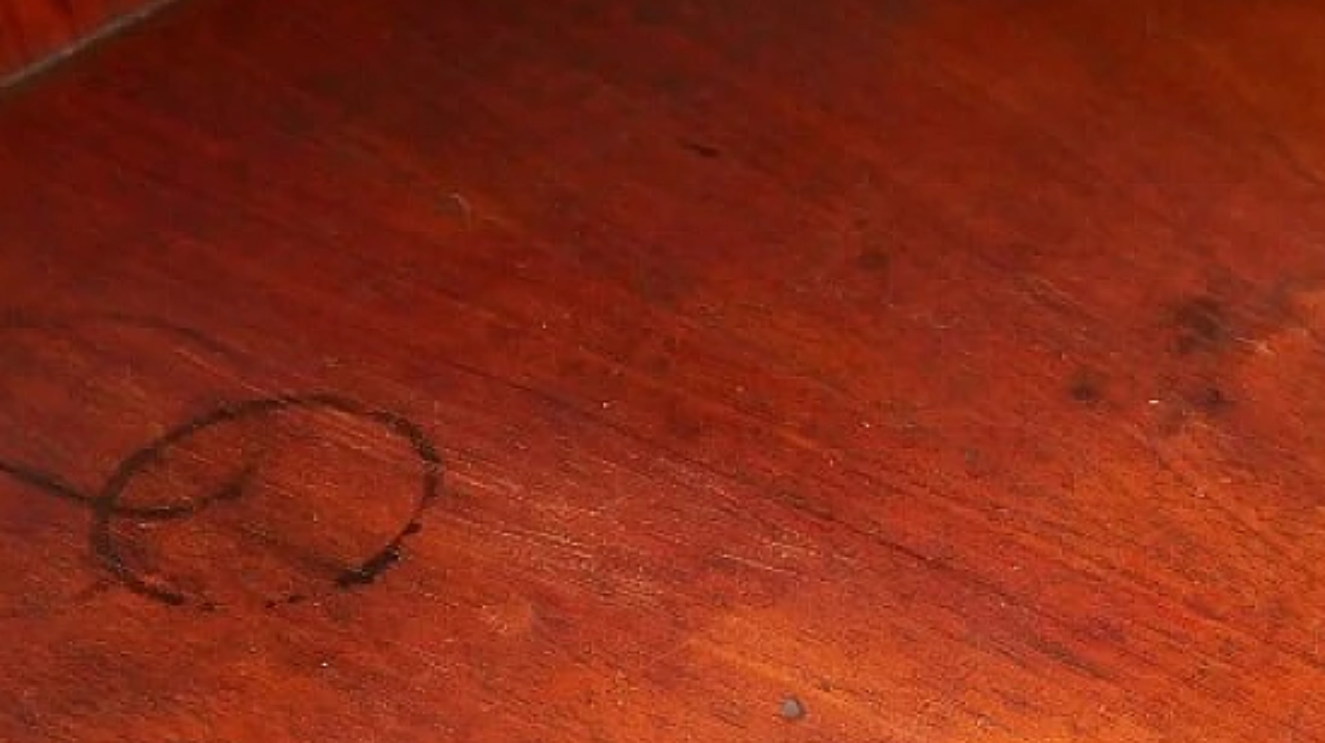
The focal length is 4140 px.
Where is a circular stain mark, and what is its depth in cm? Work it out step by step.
Position in the image: (264, 502)
Endpoints: (88, 536), (438, 469)
Size in pixels = √((438 - 88)² + (536 - 469)²) = 356 px
Physical size ≈ 6.9 cm
Distance = focal length · physical size / size in pixels = 4140 · 6.9 / 356 = 80.2 cm
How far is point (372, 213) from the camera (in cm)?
86.1
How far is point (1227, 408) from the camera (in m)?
0.802
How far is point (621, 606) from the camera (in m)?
0.771
